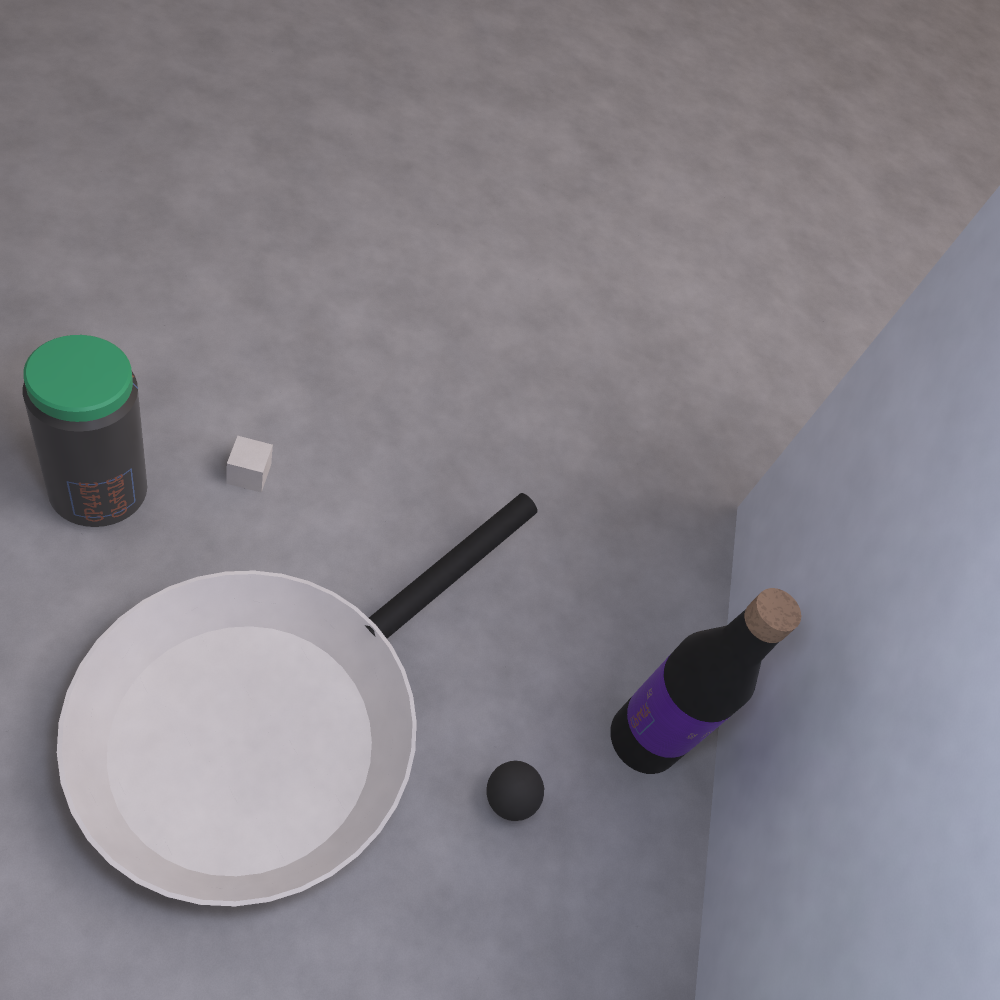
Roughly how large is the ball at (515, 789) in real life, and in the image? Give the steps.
Physical size ~ 4.1 cm
Edge pixels: (515, 761), (515, 820)
Size in pixels = 820 - 761 = 59 px
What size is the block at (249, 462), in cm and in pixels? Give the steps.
Physical size ~ 4.1 cm
Edge pixels: (243, 487), (255, 440)
Size in pixels = sqrt((255 - 243)**2 + (487 - 440)**2) = 49 px
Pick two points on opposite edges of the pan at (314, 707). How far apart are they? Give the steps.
Physical size ~ 21.7 cm
Edge pixels: (280, 574), (353, 858)
Size in pixels = sqrt((353 - 280)**2 + (858 - 574)**2) = 293 px
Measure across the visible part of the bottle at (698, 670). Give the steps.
Physical size ~ 5.8 cm
Edge pixels: (676, 648), (738, 709)
Size in pixels = sqrt((738 - 676)**2 + (709 - 648)**2) = 87 px
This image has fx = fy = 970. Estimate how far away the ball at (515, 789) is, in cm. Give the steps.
Distance = focal length * physical size / size in pixels = 970 * 4.1 / 59 = 67.4 cm
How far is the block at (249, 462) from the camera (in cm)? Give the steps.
Distance = focal length * physical size / size in pixels = 970 * 4.1 / 49 = 81.2 cm
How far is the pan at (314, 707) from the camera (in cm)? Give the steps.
Distance = focal length * physical size / size in pixels = 970 * 21.7 / 293 = 71.8 cm
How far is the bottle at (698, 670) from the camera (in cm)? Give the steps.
Distance = focal length * physical size / size in pixels = 970 * 5.8 / 87 = 64.7 cm
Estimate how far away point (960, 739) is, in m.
0.484
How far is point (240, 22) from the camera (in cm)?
118.3
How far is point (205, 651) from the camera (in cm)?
73.4
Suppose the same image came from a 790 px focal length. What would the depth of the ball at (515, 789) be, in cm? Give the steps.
Distance = focal length * physical size / size in pixels = 790 * 4.1 / 59 = 54.9 cm
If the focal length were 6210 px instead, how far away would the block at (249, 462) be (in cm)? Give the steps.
Distance = focal length * physical size / size in pixels = 6210 * 4.1 / 49 = 519.6 cm
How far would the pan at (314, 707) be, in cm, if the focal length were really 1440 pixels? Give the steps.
Distance = focal length * physical size / size in pixels = 1440 * 21.7 / 293 = 106.6 cm
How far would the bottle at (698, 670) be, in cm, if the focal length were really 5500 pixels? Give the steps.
Distance = focal length * physical size / size in pixels = 5500 * 5.8 / 87 = 366.7 cm
